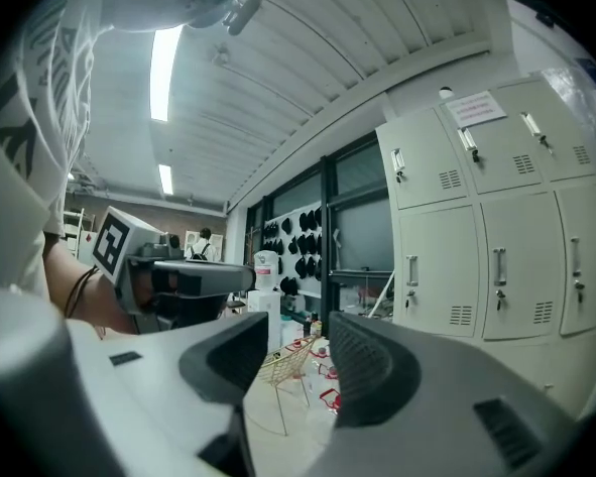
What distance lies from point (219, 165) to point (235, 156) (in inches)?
19.40

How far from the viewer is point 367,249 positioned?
1.419 m

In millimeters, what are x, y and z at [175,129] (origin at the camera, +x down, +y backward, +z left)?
(-1582, -1557, 1768)

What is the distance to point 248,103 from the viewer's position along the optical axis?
4.499 feet

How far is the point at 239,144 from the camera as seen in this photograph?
2078 millimetres

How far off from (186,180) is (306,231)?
3142 millimetres

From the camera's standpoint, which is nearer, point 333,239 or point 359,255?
point 359,255

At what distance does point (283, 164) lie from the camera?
2254 mm

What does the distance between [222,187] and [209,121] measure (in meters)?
2.049

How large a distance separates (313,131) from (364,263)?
65.30 inches

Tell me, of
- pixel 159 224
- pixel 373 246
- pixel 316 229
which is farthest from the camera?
pixel 159 224

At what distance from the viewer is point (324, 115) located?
4.878 feet

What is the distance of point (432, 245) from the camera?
42.7 cm

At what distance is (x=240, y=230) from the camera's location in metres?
3.886

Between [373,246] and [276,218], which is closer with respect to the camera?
[373,246]

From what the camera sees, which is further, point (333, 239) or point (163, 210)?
point (163, 210)

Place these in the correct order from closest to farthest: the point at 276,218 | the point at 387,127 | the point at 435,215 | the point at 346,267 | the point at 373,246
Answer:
the point at 435,215
the point at 387,127
the point at 373,246
the point at 346,267
the point at 276,218

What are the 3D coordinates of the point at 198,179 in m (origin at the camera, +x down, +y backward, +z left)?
(-1.366, -2.984, 2.289)

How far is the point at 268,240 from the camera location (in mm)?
2996

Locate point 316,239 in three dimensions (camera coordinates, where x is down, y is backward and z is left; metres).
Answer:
(0.013, -1.967, -0.237)

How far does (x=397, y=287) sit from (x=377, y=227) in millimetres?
991

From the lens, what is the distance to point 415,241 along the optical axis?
0.473 meters

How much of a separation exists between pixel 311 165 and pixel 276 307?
2.031 m
